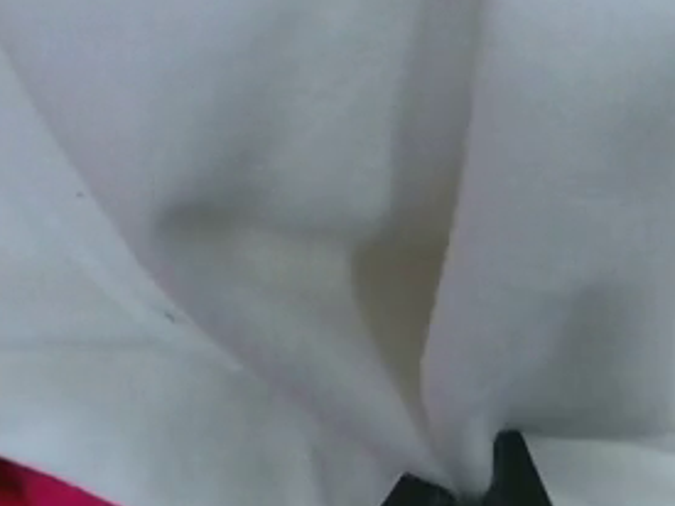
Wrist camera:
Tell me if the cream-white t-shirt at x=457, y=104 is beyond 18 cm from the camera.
No.

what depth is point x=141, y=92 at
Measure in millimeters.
122

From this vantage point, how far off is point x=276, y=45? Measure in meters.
0.121

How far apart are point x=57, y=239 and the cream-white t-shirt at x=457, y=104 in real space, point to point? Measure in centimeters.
5.8

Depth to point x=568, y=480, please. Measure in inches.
5.3

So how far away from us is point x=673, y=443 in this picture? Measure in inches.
5.3

